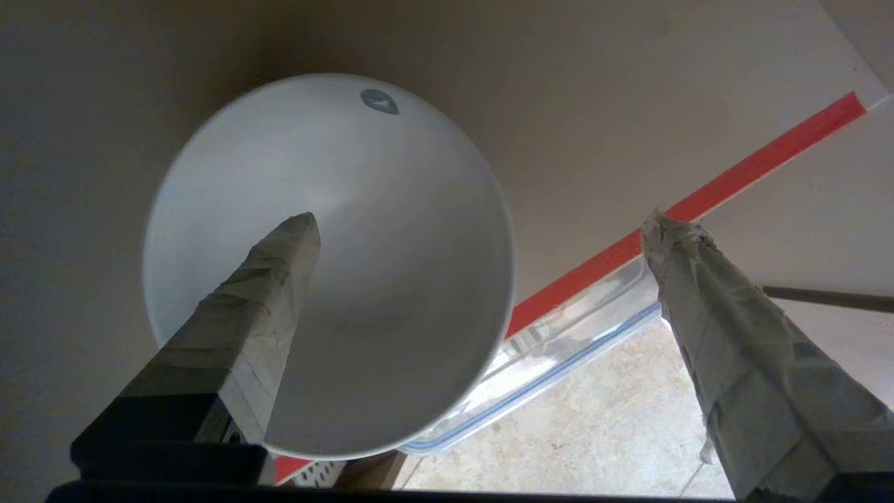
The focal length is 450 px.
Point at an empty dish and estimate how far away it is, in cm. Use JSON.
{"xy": [390, 209], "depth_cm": 17.0}
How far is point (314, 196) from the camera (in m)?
0.174
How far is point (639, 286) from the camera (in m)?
0.372
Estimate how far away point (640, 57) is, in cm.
19.1
